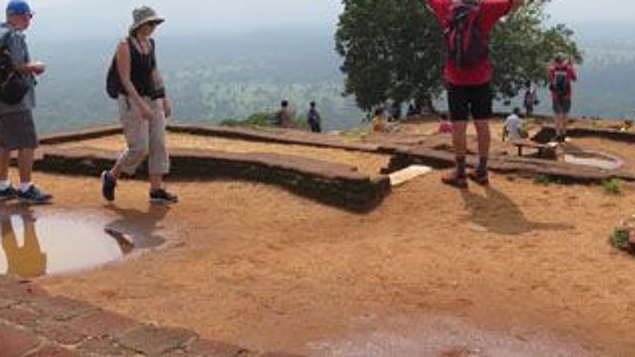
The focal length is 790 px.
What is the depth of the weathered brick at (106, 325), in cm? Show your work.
Endpoints: (71, 323), (134, 324)
True size ≈ 29.2 cm
Apparent size = √((134 - 71)² + (324 - 323)²) = 63 px
Depth = focal length · true size / apparent size = 790 · 29.2 / 63 = 366.2 cm
